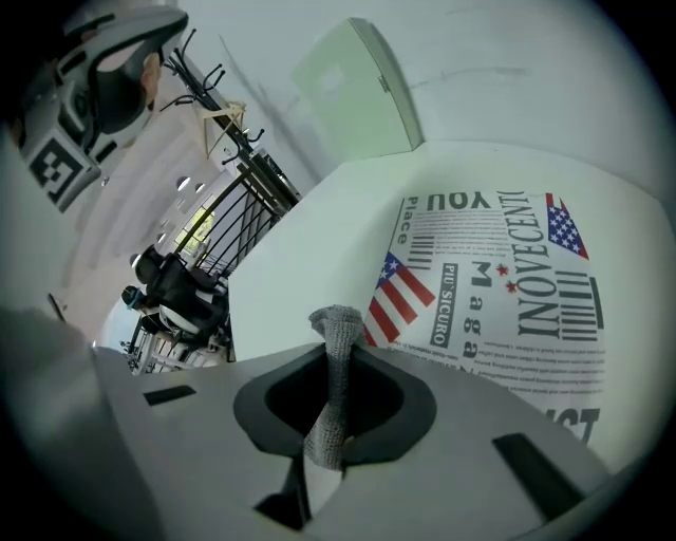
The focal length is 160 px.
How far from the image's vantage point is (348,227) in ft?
0.82

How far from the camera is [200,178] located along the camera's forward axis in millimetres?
3570

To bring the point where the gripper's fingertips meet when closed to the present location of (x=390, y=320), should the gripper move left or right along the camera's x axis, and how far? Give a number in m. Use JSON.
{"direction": "right", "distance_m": 0.043}

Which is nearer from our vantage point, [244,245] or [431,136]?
[431,136]

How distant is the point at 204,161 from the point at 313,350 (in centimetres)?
588.8

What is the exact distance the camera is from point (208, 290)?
131.1 centimetres

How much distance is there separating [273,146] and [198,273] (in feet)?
4.74

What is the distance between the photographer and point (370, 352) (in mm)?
85

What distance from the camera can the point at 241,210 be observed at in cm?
276.5

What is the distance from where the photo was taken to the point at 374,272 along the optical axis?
17.6cm

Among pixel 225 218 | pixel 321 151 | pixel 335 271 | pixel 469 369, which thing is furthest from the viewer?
pixel 225 218

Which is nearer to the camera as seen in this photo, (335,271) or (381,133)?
(335,271)

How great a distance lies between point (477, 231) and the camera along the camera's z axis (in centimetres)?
10.2

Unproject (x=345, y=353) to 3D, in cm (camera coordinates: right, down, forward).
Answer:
(0.4, 5.3, 9.1)

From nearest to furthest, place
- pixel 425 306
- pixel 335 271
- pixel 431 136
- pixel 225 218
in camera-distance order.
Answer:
pixel 425 306 < pixel 335 271 < pixel 431 136 < pixel 225 218

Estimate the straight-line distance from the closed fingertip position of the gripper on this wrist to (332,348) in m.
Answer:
0.01

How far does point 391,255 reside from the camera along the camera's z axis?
0.14m

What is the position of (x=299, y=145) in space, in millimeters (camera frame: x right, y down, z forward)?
(-196, -613, 678)

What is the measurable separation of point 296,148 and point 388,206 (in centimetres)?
78.8

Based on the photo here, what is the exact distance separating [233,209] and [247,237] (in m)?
0.60

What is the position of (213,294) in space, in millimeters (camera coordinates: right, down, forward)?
(-1240, 267, 1347)

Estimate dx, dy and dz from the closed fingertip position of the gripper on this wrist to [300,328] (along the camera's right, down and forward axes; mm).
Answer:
(-39, 20, 77)

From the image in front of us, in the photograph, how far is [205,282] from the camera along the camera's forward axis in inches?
54.00

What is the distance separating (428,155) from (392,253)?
28.0 centimetres

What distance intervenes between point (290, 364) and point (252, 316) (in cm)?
21.4

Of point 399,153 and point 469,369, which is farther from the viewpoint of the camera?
point 399,153

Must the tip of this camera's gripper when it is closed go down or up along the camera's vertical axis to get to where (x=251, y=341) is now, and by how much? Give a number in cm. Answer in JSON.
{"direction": "down", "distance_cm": 6.0}
